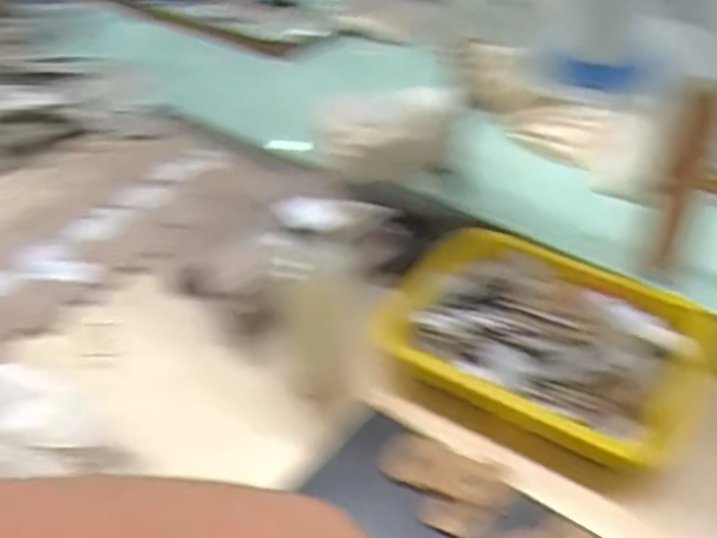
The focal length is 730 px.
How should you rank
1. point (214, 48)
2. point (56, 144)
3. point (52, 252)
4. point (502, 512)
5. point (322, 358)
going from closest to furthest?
1. point (502, 512)
2. point (322, 358)
3. point (52, 252)
4. point (56, 144)
5. point (214, 48)

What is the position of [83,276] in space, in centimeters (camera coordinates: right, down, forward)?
(-27.7, 0.8, 75.4)

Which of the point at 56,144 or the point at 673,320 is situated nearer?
the point at 673,320

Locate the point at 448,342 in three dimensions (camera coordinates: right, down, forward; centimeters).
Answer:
(7.5, 6.1, 60.9)

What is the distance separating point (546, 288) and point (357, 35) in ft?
2.201

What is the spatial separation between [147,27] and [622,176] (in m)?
0.748

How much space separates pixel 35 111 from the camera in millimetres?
946

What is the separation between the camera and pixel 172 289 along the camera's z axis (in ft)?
2.374

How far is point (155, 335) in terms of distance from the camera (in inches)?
26.83

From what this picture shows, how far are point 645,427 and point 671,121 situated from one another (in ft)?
1.155

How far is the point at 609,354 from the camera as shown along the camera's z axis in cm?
62.0

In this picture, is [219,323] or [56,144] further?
[56,144]

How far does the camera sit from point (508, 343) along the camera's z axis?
61.8 cm

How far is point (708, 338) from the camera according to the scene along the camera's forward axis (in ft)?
2.043

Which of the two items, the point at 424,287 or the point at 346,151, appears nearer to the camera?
the point at 424,287

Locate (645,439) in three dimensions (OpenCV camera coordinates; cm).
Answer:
(21.5, 12.8, 54.0)

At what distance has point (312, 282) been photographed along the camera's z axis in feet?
2.183

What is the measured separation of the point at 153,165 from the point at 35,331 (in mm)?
308

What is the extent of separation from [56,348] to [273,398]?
0.209m

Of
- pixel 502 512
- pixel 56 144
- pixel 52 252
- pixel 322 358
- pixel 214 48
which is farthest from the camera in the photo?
pixel 214 48

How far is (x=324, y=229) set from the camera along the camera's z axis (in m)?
0.702

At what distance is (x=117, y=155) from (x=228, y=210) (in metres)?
0.261

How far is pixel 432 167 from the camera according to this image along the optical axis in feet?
2.616
